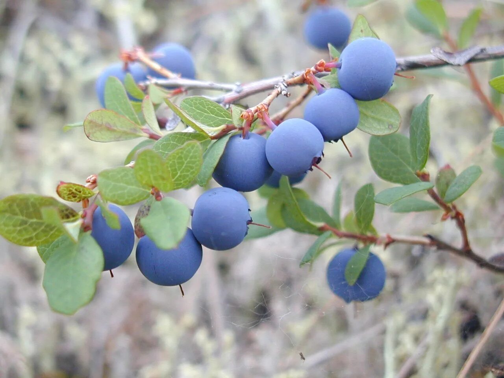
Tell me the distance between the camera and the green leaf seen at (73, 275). About 9 cm.
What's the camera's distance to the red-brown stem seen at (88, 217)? About 9 cm.
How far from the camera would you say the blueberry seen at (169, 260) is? About 10 cm.
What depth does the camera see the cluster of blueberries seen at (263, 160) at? About 10 cm.
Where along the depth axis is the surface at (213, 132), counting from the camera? About 10 cm.
